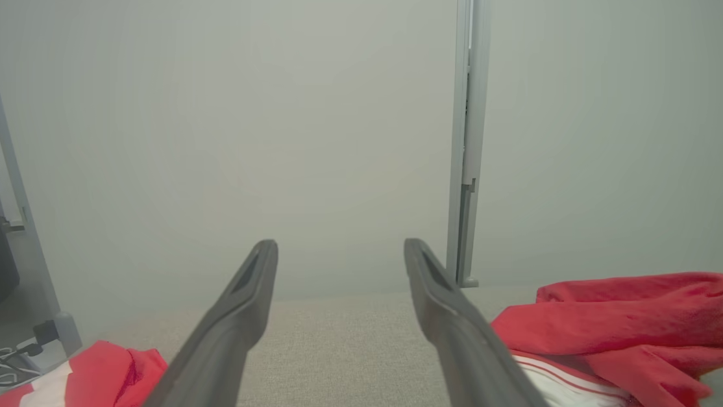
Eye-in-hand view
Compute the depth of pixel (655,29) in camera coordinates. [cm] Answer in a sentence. The camera sees pixel (655,29) at a depth of 72.9 cm.
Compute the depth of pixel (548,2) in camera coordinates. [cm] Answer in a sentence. The camera sees pixel (548,2) at a depth of 69.9 cm.
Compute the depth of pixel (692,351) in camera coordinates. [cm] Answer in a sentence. The camera sees pixel (692,351) at a depth of 25.0 cm.
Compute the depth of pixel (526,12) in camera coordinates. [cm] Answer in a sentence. The camera sees pixel (526,12) at a depth of 70.0 cm.
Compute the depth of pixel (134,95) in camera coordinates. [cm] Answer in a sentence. The camera sees pixel (134,95) at a depth of 62.5 cm.
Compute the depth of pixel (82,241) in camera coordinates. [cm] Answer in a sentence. The camera sees pixel (82,241) at a depth of 66.3 cm.
